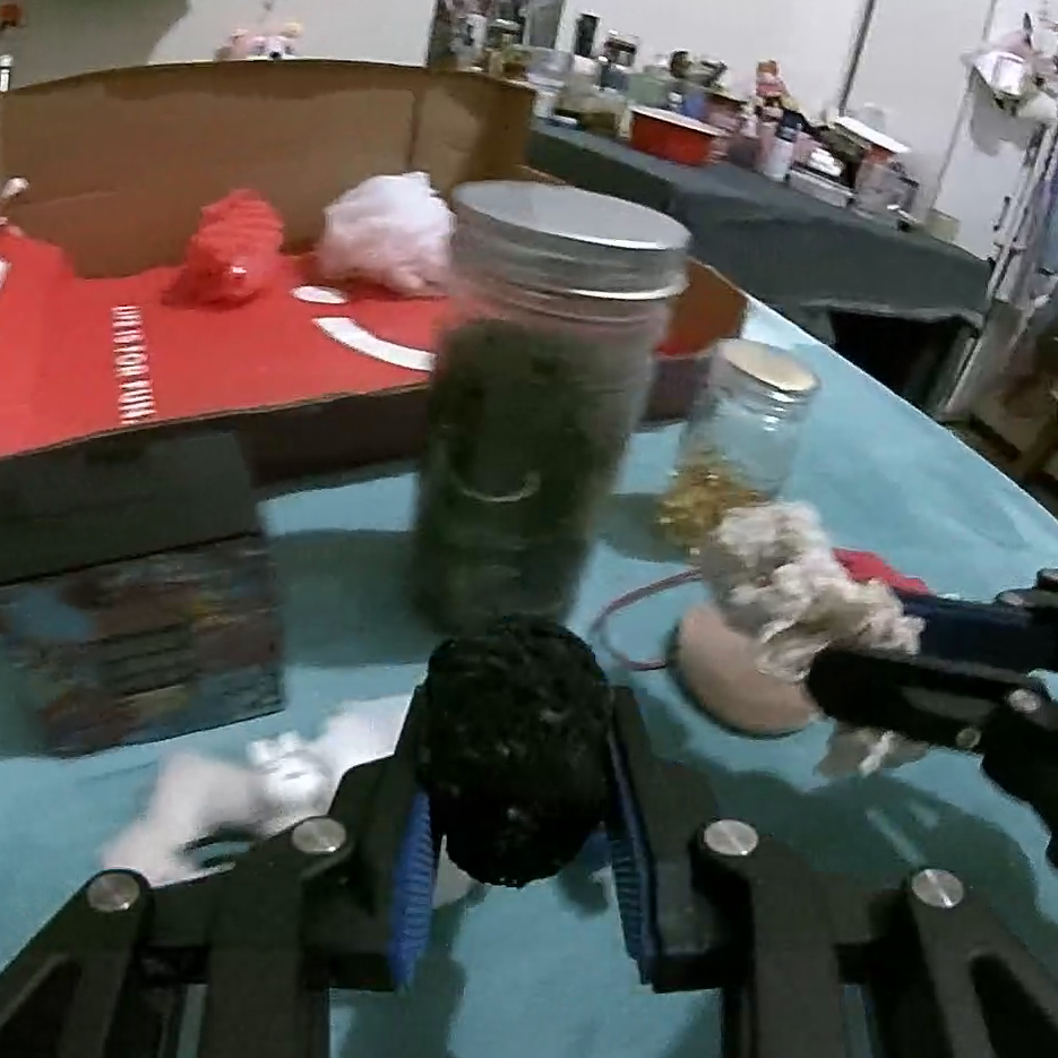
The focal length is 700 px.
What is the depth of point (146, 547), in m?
0.12
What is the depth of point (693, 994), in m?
0.14
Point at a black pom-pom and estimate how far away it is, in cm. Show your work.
Position in the image: (517, 704)
Opposite edges: (419, 752), (605, 752)
Size in pixels = 605 - 419 = 186 px
Real size ≈ 2.8 cm
Depth = focal length * real size / size in pixels = 700 * 2.8 / 186 = 10.5 cm
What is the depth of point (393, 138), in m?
0.41
